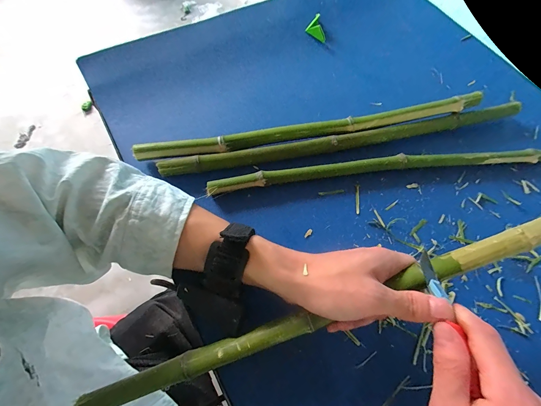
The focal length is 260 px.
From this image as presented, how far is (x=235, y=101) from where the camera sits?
1.286 feet

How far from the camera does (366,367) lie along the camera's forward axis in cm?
26.5

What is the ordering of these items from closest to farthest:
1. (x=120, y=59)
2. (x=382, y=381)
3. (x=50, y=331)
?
(x=382, y=381) → (x=50, y=331) → (x=120, y=59)

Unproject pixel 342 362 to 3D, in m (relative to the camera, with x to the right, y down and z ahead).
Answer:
(0.073, 0.163, 0.268)

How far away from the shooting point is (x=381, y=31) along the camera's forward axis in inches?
18.48

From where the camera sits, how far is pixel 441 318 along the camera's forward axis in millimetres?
205

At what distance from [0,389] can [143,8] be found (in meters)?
2.265

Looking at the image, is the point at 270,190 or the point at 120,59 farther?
the point at 120,59

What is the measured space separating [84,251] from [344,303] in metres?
0.263

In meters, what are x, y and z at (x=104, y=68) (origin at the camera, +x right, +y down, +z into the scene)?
(-0.247, -0.200, 0.388)

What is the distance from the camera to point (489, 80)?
42.8cm

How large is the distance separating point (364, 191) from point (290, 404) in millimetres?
252

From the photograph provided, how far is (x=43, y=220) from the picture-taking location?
0.217m

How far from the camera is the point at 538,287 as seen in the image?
30.3cm

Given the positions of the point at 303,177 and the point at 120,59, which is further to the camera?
the point at 120,59

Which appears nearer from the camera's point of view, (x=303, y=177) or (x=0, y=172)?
(x=0, y=172)

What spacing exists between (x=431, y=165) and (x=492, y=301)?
0.174 meters

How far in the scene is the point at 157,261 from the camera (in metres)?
0.246

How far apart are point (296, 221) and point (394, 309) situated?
14.6cm

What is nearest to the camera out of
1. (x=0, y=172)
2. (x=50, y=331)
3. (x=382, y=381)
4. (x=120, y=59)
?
(x=0, y=172)

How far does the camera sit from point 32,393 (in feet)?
0.752

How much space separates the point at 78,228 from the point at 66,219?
0.012 m

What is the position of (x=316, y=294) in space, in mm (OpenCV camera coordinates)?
(38, 76, 215)
